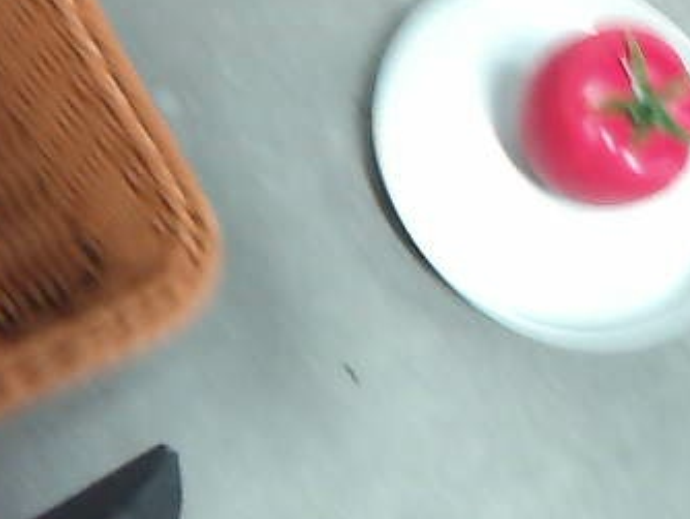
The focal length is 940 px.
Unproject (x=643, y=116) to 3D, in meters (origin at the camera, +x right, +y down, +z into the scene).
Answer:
(0.127, -0.061, 0.387)

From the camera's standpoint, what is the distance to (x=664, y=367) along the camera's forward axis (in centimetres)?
41.2

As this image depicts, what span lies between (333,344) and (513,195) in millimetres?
109

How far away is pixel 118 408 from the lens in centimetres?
36.4

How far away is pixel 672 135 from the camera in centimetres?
38.9

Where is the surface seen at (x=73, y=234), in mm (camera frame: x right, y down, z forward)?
(-101, -10, 372)

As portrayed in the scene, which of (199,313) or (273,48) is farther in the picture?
(273,48)

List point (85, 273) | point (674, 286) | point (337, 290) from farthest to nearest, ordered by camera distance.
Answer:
1. point (674, 286)
2. point (337, 290)
3. point (85, 273)

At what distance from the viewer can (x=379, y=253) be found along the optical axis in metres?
0.40

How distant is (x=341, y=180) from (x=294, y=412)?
10.2cm

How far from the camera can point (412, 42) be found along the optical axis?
1.403ft

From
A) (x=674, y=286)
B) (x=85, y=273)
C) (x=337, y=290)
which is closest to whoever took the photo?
(x=85, y=273)

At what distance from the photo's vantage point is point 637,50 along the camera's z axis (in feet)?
1.29

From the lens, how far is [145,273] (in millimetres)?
331

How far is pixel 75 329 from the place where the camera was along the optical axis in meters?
0.31

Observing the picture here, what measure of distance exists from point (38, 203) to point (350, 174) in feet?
0.40

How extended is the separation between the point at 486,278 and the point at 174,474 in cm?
29.0

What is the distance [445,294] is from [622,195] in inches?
3.50

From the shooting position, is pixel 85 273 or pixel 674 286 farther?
pixel 674 286

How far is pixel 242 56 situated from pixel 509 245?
0.14m

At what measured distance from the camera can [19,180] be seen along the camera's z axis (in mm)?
374

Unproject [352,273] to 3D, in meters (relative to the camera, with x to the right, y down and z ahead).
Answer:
(0.003, 0.006, 0.398)
